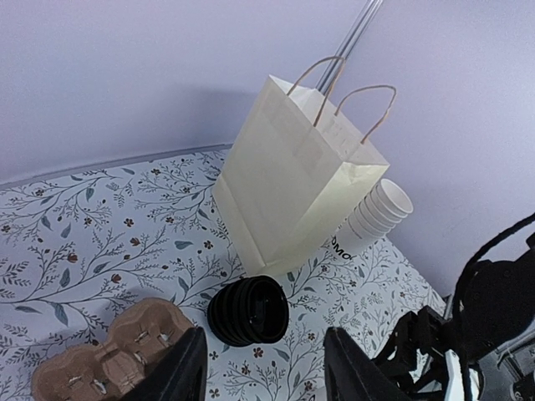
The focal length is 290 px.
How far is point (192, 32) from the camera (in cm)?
44.3
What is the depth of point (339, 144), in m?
0.421
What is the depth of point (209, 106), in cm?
61.5
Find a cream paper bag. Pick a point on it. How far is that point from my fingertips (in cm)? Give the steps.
Where the fingertips would meet: pixel (266, 340), depth: about 9.4 cm
Cream paper bag: pixel (299, 167), depth: about 36.2 cm
Ahead = object depth - fingertip depth = 36.2 - 9.4 = 26.8 cm
Right of the fingertips: about 4.4 cm
Down from the fingertips: about -8.9 cm
Distance = sqrt(ahead^2 + right^2 + down^2) = sqrt(26.8^2 + 4.4^2 + (-8.9)^2) = 28.6 cm
